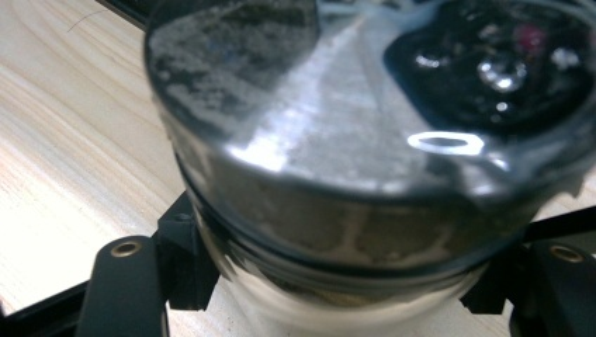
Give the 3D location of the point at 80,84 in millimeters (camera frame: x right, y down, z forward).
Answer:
(-153, -59, 214)

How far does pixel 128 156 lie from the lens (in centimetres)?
19.3

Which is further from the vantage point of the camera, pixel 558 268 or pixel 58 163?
pixel 58 163

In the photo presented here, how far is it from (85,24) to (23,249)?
0.560 ft

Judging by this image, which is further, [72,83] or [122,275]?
[72,83]

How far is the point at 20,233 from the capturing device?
174 millimetres

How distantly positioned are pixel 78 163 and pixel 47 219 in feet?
0.120

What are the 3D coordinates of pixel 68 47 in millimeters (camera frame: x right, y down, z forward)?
(-172, -91, 227)

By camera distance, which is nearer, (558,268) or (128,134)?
(558,268)

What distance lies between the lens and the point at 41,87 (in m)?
0.213

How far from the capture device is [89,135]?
0.198 m

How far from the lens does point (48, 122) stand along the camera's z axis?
0.202 meters

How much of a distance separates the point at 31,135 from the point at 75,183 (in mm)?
50

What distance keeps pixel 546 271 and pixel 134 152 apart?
207 mm

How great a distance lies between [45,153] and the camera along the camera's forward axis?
0.193 m

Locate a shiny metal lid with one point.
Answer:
(366, 106)

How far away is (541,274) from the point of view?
0.059 metres

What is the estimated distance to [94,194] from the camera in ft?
0.602
